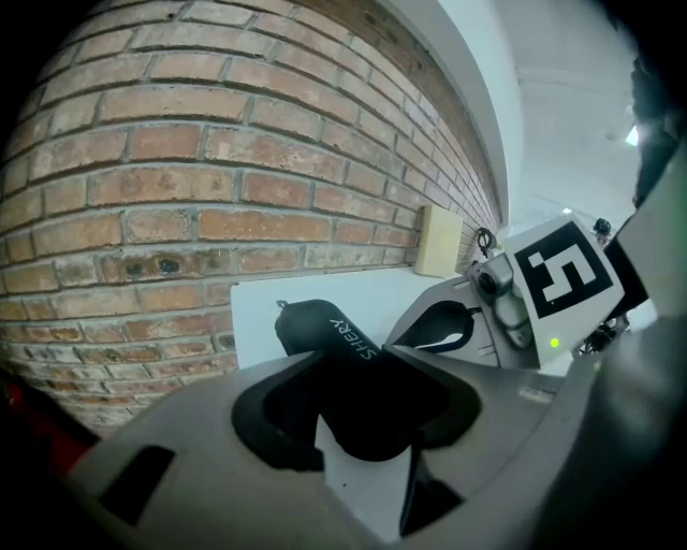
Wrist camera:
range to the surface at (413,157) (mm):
371
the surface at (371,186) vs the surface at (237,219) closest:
surface at (237,219)
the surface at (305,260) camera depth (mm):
317
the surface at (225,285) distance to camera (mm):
240
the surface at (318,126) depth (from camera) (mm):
216
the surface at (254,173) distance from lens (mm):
200
